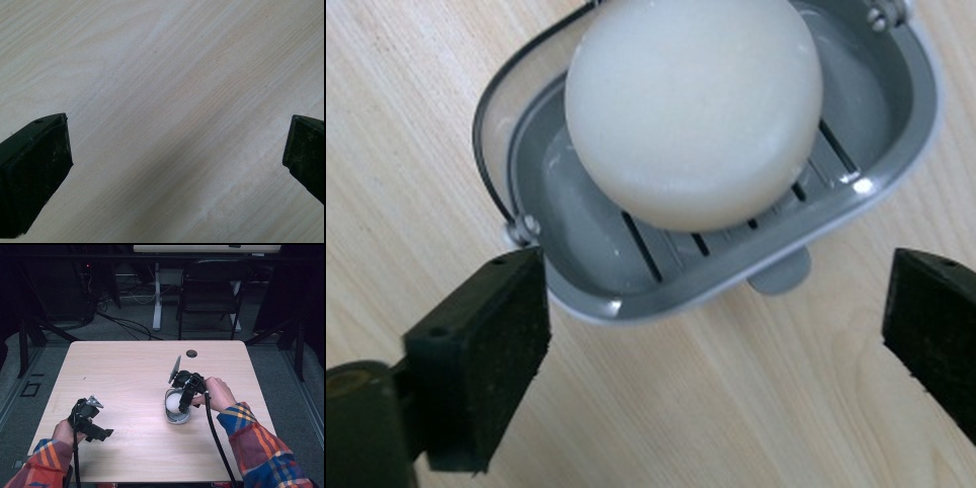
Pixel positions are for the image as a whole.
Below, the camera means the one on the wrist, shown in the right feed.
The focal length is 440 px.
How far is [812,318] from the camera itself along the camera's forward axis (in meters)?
0.19

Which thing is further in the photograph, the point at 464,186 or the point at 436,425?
the point at 464,186

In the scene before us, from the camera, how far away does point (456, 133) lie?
176 millimetres

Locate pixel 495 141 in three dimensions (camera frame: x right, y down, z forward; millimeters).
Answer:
(-60, -40, 175)

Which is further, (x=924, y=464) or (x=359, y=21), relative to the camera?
(x=924, y=464)

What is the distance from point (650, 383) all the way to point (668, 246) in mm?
65

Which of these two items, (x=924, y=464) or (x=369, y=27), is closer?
(x=369, y=27)

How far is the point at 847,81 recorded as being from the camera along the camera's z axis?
0.16 metres

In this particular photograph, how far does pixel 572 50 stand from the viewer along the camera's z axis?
0.17 meters

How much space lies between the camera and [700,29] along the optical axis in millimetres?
116

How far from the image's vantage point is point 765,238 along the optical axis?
0.536 ft

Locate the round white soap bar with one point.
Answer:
(692, 106)

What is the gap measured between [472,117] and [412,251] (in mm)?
61

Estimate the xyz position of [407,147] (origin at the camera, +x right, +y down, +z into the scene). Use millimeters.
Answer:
(-95, -38, 179)

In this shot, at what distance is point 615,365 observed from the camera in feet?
0.64

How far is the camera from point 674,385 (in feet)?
0.65

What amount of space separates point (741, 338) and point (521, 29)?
0.15 m

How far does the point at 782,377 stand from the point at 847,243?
0.07 m

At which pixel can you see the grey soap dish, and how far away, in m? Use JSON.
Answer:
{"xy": [867, 177], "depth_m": 0.161}
